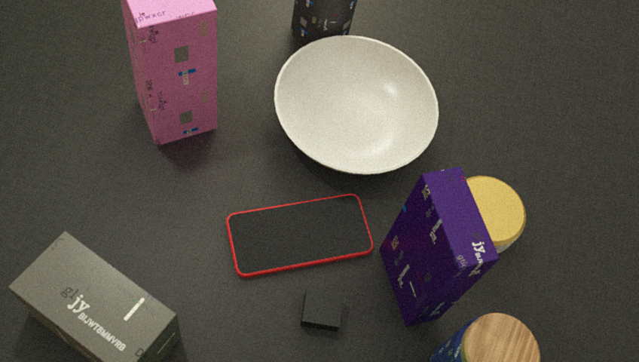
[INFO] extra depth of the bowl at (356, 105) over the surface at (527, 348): 22.7 cm
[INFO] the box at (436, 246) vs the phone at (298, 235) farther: the phone
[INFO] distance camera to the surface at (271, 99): 79.4 cm
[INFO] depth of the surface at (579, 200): 78.6 cm
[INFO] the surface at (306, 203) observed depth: 72.6 cm
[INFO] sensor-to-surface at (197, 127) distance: 74.4 cm
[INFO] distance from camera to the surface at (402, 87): 80.6 cm
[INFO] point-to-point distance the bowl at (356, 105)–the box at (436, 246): 28.2 cm
